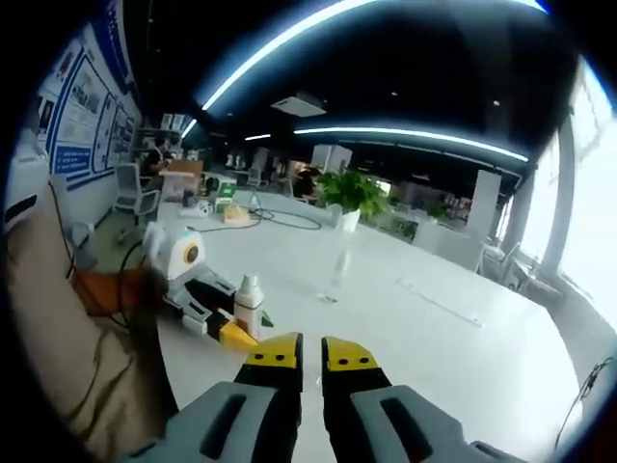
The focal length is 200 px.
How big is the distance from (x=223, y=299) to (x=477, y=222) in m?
5.167

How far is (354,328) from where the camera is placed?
12.89 inches

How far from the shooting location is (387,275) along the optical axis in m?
0.603

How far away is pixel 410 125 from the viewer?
3143 millimetres

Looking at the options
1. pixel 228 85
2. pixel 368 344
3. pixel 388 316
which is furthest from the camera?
pixel 228 85

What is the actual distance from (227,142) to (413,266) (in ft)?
17.979

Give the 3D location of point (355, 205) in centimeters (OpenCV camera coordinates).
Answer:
(17.2, -15.3, 94.2)

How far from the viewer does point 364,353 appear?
0.081 meters

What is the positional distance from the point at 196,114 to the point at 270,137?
2.206 meters

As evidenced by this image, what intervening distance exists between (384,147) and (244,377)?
549.3 cm

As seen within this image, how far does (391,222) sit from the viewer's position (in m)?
3.568

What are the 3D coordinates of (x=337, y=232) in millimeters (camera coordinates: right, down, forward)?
(95, -27, 1010)

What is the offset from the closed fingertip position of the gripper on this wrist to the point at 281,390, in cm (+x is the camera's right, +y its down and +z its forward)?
(-2.4, -0.5, -7.4)

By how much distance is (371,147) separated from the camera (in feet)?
15.966

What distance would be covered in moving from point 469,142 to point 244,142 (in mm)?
5224

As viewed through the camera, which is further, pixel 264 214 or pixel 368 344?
pixel 264 214

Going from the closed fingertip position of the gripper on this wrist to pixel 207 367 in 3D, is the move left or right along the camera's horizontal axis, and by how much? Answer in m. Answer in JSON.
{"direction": "left", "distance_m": 0.143}

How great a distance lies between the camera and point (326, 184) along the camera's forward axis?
962 mm

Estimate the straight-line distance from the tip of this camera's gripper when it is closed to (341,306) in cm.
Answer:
27.6

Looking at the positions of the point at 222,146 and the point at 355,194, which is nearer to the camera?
the point at 355,194

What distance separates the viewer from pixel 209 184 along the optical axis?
3.556 feet

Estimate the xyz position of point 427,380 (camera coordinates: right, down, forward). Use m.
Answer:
(0.162, 0.211, 0.217)

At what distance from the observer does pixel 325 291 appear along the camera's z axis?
434 mm

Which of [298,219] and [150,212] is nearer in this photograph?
[298,219]

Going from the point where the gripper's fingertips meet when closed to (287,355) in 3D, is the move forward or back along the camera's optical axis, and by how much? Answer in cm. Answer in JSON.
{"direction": "back", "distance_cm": 5.5}

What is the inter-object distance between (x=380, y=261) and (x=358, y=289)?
0.930 feet

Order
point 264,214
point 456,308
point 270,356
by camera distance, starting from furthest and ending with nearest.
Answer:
point 264,214, point 456,308, point 270,356
